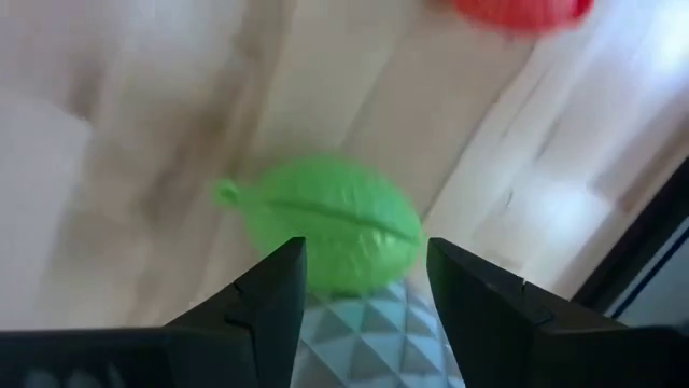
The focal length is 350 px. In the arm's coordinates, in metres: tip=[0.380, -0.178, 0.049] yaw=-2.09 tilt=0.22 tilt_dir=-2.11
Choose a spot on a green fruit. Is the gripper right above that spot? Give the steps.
Green fruit: pixel (328, 237)
Where the gripper would land: (363, 230)
Offset right in the image ≈ -0.012 m
Offset up in the image ≈ -0.002 m
Image right, in the arm's axes = (cos(yaw), sin(yaw)) = (cos(-2.09), sin(-2.09)) = (-0.496, -0.868)
Image up, in the arm's axes = (-sin(yaw), cos(yaw)) = (0.868, -0.496)
Move = offset right × image right + offset up × image up = -0.012 × (-0.496, -0.868) + (-0.002) × (0.868, -0.496) = (0.004, 0.011) m
New position = tip + move = (0.380, -0.178) + (0.004, 0.011) = (0.384, -0.167) m
Distance to move = √(0.004² + 0.011²) = 0.012 m
Lined up (within 0.02 m)? 0.012 < 0.02, so yes
